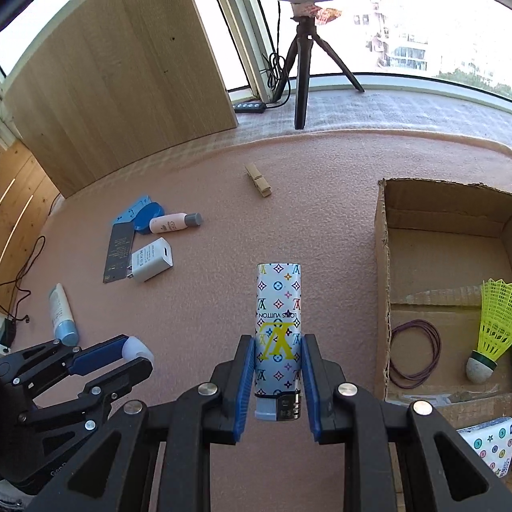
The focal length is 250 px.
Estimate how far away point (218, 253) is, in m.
0.246
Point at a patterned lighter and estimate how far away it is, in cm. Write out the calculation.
Location: (279, 334)
Opposite edges: (255, 341), (300, 342)
Size in pixels = sqrt((300 - 255)^2 + (342 - 341)^2) = 45 px
Real size ≈ 2.1 cm
Depth = focal length * real size / size in pixels = 250 * 2.1 / 45 = 11.7 cm
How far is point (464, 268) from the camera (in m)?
0.174
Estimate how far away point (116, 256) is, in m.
0.282
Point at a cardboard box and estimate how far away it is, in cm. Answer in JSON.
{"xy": [443, 238], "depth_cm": 18.9}
